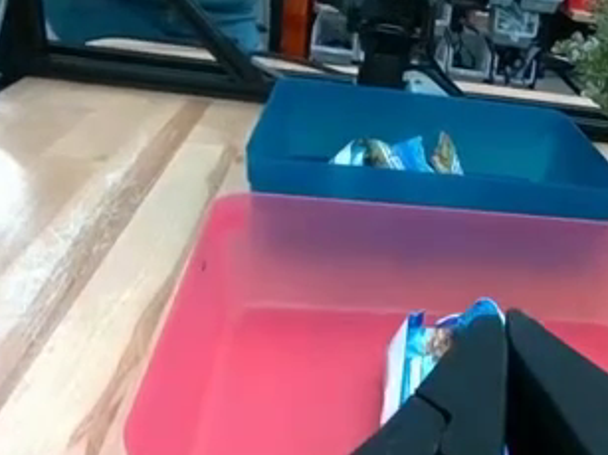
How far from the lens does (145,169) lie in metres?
0.53

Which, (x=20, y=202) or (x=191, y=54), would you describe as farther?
(x=191, y=54)

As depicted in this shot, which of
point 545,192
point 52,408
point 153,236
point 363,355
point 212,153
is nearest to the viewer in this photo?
point 52,408

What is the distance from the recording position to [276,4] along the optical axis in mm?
2336

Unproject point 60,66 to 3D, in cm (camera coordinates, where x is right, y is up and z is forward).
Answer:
(-23.3, 15.9, 69.2)

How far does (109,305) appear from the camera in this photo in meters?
0.37

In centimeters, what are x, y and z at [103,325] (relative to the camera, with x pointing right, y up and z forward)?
(-10.0, -5.1, 35.9)

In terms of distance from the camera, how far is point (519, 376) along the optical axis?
0.263ft

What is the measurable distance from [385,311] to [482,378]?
0.30 m

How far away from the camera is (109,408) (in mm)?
307

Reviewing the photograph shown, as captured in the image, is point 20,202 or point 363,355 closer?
point 363,355

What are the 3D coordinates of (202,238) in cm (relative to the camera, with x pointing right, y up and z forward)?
(-4.5, -0.5, 31.5)

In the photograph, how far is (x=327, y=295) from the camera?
14.57 inches

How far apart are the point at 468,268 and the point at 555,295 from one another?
0.06m

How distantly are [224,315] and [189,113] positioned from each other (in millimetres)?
339

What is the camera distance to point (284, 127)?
1.770 ft

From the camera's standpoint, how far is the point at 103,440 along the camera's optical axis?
0.29 metres

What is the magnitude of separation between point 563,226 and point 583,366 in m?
0.29

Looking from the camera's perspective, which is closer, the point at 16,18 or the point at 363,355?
the point at 363,355

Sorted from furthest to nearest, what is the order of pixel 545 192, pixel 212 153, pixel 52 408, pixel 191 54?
1. pixel 191 54
2. pixel 212 153
3. pixel 545 192
4. pixel 52 408

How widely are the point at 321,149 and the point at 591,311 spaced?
0.28 meters

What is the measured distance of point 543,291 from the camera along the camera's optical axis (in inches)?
14.25

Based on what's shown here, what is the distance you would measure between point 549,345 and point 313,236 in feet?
0.89
